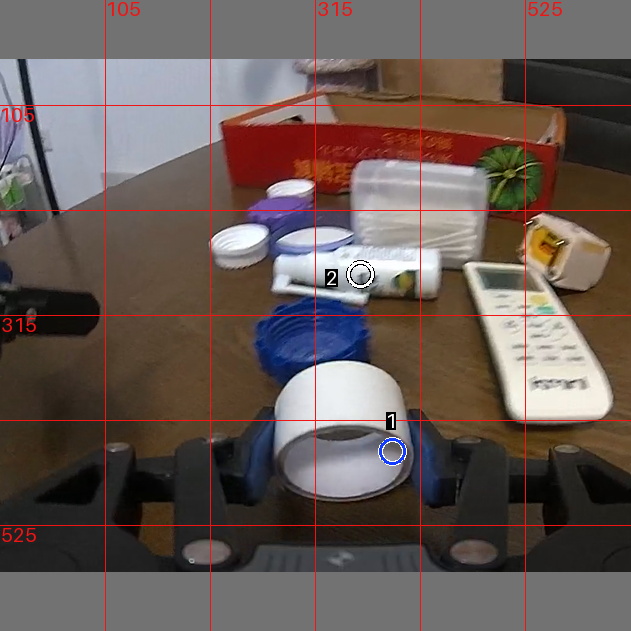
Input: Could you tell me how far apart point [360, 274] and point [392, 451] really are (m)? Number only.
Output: 0.139
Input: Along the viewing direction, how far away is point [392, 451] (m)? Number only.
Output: 0.135
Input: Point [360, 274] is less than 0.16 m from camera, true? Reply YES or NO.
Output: NO
